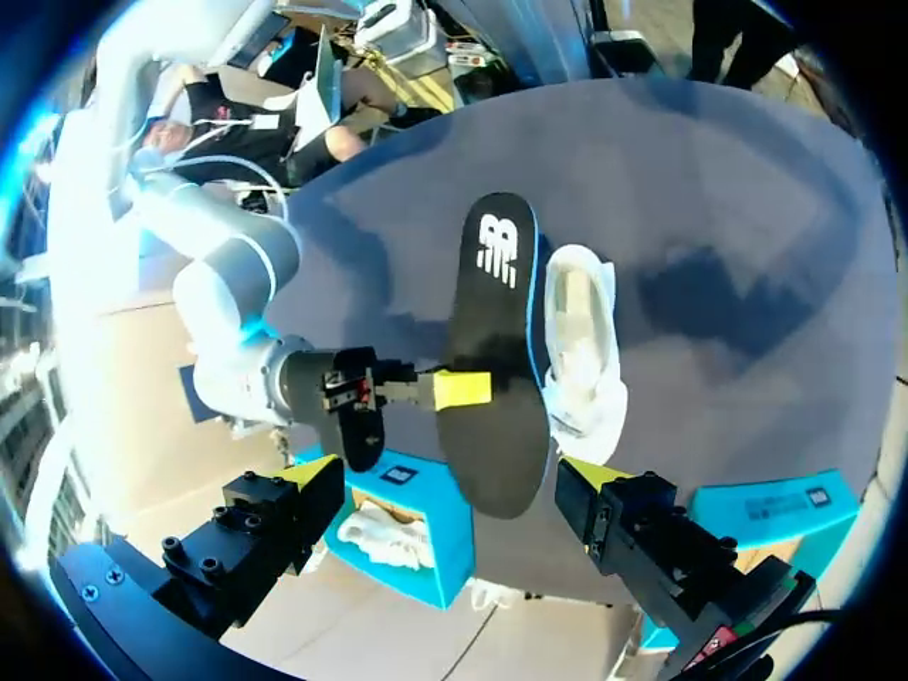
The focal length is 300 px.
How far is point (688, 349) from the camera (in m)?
0.309
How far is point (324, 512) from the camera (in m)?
0.089
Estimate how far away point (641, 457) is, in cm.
35.8
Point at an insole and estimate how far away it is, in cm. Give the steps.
Location: (497, 341)
Edges: (443, 359), (532, 354)
Size in the image = √((532 − 443)² + (359 − 354)²) = 89 px
Actual size ≈ 6.7 cm
Distance = focal length × actual size / size in the image = 300 × 6.7 / 89 = 22.6 cm
